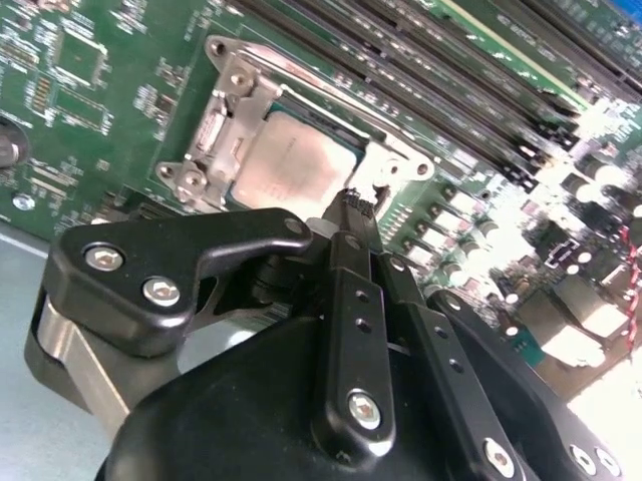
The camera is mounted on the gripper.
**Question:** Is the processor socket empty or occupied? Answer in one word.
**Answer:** Occupied

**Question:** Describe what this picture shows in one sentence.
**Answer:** A black robotic gripper is held over a green computer motherboard with a processor in its socket and long black memory slots beside it.

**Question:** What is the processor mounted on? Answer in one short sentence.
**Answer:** The processor is mounted in a socket on the green circuit board.

**Question:** I'd like the distance from the camera to the spot at <154, 109>. I need it in centimetres.
**Answer:** 15.9 centimetres

**Question:** depth of the spot at <570, 105>
I need it in centimetres.
**Answer:** 13.4 centimetres

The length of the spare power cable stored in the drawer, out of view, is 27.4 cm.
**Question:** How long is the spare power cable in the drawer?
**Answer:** 27.4 cm

**Question:** What's the camera depth reading for the motherboard located at <90, 99>? I need it in centimetres.
**Answer:** 15.7 centimetres

**Question:** From the camera, how far is the point located at <226, 111>? I need it in centimetres.
**Answer:** 15.3 centimetres

